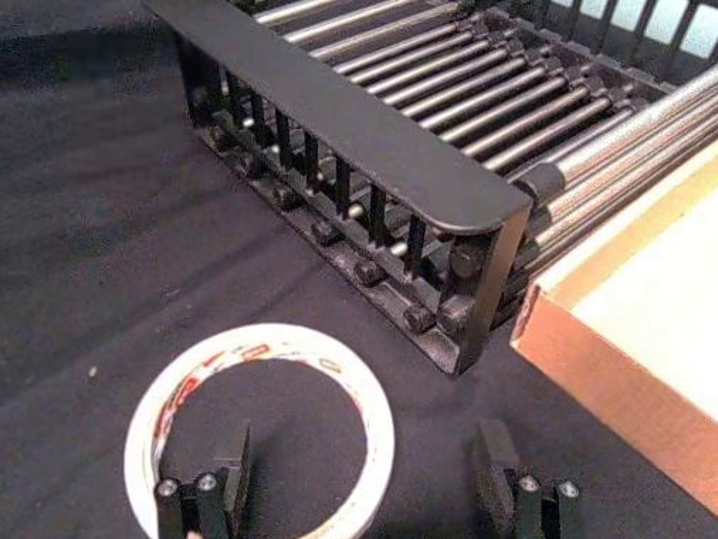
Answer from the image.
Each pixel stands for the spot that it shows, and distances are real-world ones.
Q: distance between the spot at pixel column 559, row 282 and the spot at pixel column 288, row 431? Roughly is fine. Write numbers in words. -> four inches
Camera distance of the spot at pixel column 305, row 280? Roughly is fine. Write numbers in words. -> ten inches
What's the z-distance of the white tape at column 258, row 341 from the camera? Roughly is fine. Write numbers in words. -> nine inches
what depth is the spot at pixel column 178, row 325 at
Roughly is fine. Write numbers in words. -> nine inches
what depth is the spot at pixel column 195, row 413 at
Roughly is fine. Write numbers in words. -> eight inches
Distance of the spot at pixel column 14, row 467 relative to the spot at pixel column 178, row 325? Roughly is fine. Write numbers in words. -> three inches
